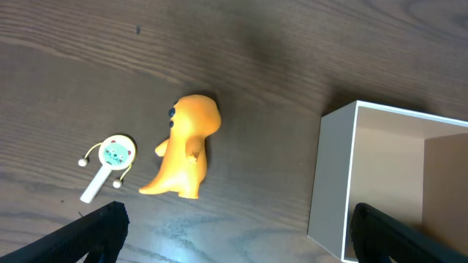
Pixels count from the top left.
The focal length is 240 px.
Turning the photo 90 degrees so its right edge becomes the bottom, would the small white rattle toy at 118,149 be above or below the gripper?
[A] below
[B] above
B
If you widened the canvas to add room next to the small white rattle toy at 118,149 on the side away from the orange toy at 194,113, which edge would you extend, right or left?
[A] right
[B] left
B
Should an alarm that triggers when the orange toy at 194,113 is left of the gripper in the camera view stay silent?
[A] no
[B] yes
A
